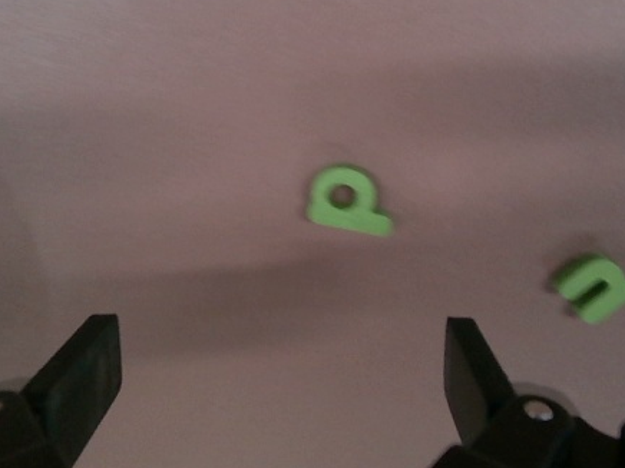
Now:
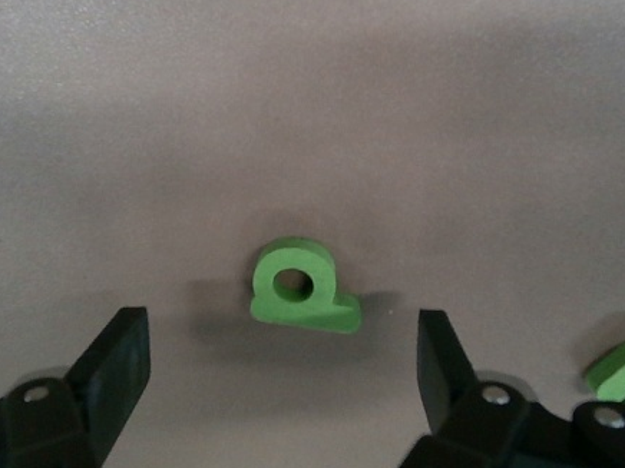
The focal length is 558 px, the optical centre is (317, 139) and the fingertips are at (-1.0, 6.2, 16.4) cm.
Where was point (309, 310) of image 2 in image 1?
[353, 216]
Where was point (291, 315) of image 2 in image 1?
[338, 219]
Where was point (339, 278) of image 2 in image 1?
[378, 195]
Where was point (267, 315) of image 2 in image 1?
[319, 218]
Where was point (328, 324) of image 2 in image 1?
[367, 228]
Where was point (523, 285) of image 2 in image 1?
[511, 207]
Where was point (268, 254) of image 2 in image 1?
[325, 172]
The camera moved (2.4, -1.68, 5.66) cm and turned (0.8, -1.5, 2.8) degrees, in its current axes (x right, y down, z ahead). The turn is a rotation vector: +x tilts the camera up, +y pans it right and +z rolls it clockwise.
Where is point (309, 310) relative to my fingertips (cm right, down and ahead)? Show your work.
Same point in image 1: (353, 216)
Lens distortion: small
With the camera's turn undone = (353, 216) rotated by (-0.8, 1.5, -2.8) degrees = (372, 222)
Disparity in y = 222 - 310 = -88 px
Pixels from centre = 222 - 139 = 83 px
Depth = (focal length * move down - pixels from centre * move ahead) / disparity = (558 * (-1.68) - 83 * 5.66) / (-88) = (-937.44 - 469.78) / (-88) = -1407.22 / (-88) = 16.0 cm
Right of the camera = (x - centre x) * depth / focal length = (309 - 317) * 16.0 / 558 = -0.2 cm
Down from the camera = (y - centre y) * depth / focal length = (310 - 139) * 16.0 / 558 = 4.9 cm
From the fingertips = (right, down, depth) - fingertips = (-0.2, 4.9, 16.0) - (-1.0, 6.2, 16.4) = (0.8, -1.3, -0.4) cm
Between the fingers? maybe
